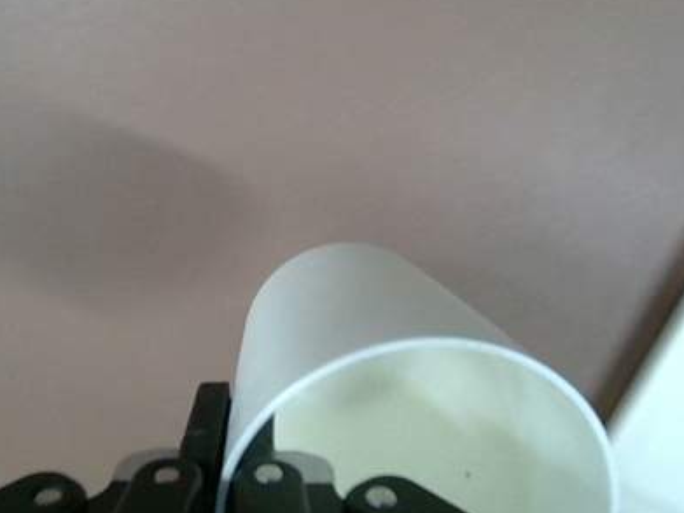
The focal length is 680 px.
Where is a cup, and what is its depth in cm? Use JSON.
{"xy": [382, 377], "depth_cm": 21.1}
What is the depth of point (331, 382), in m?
0.22
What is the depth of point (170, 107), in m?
0.29
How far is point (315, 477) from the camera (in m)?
0.13
